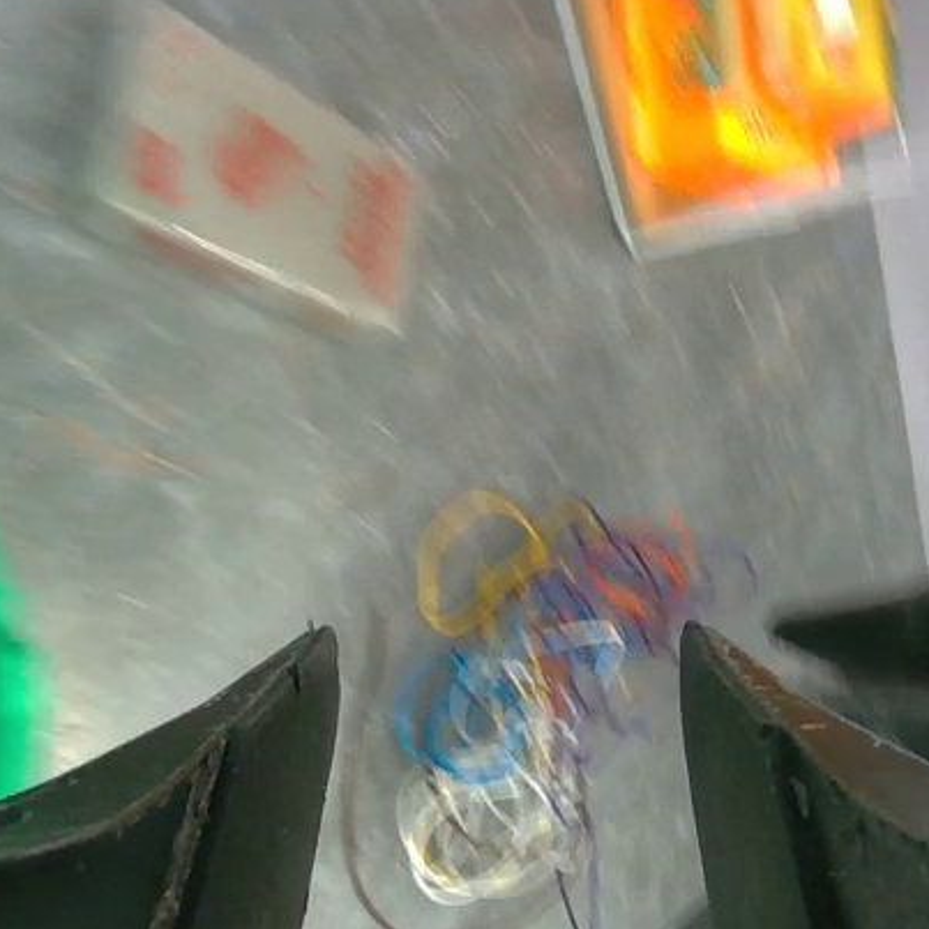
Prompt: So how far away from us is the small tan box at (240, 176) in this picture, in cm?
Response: The small tan box at (240, 176) sits about 29.0 cm away.

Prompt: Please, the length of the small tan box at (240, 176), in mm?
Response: It measures roughly 112 mm.

